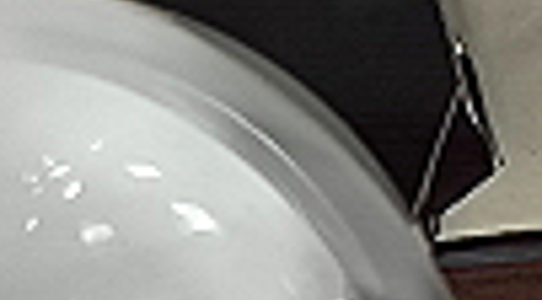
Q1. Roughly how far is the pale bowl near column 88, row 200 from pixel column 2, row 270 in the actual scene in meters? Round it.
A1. Going straight from the pale bowl near column 88, row 200 to pixel column 2, row 270 covers 0.04 meters.

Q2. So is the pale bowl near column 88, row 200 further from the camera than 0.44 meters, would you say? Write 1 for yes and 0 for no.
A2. 0

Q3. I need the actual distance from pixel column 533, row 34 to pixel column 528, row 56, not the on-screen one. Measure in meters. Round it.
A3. Pixel column 533, row 34 and pixel column 528, row 56 sit about 0.03 meters from each other.

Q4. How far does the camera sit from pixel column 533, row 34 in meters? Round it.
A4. Seen from the camera, pixel column 533, row 34 lies at a depth of 0.64 meters.

